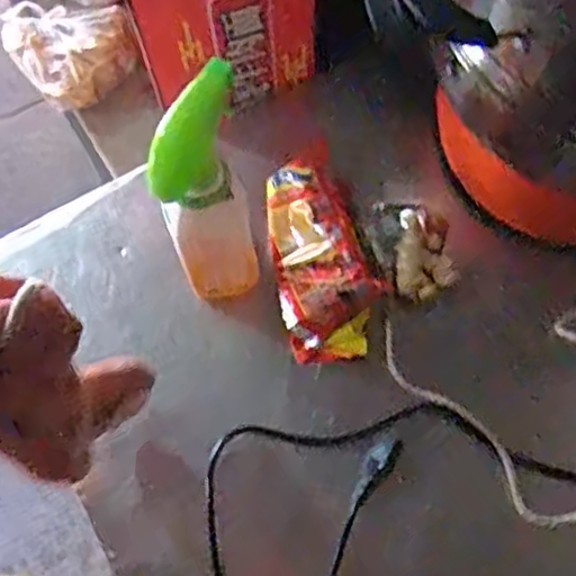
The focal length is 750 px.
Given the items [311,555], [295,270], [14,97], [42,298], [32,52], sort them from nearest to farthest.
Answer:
[42,298] < [311,555] < [295,270] < [32,52] < [14,97]

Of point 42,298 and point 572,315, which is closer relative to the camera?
point 42,298

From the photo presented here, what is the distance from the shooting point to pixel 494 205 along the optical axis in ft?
2.346

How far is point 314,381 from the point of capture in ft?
2.139

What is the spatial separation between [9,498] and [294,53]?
102.7 cm

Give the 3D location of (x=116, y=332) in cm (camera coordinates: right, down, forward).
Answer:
(-16.0, 4.2, 69.7)

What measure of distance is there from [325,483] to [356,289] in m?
0.165

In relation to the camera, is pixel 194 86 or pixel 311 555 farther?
pixel 311 555

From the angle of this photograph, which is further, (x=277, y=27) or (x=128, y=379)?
(x=277, y=27)

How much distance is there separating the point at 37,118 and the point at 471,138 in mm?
1217

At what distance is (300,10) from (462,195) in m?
0.234

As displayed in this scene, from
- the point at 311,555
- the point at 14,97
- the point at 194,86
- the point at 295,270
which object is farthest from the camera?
the point at 14,97

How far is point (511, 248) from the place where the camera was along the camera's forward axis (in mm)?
726

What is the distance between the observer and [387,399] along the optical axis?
0.638 meters

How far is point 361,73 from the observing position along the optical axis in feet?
2.462

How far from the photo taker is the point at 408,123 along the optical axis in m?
0.747

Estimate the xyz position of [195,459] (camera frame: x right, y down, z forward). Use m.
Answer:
(-0.082, 0.151, 0.651)

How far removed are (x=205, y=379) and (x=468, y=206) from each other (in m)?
0.308

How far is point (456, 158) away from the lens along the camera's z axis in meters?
0.713

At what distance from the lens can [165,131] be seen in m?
0.502

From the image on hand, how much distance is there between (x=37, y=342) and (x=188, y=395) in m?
0.245

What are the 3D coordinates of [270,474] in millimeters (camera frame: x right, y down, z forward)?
(-15, 159, 630)

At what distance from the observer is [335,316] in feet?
2.129
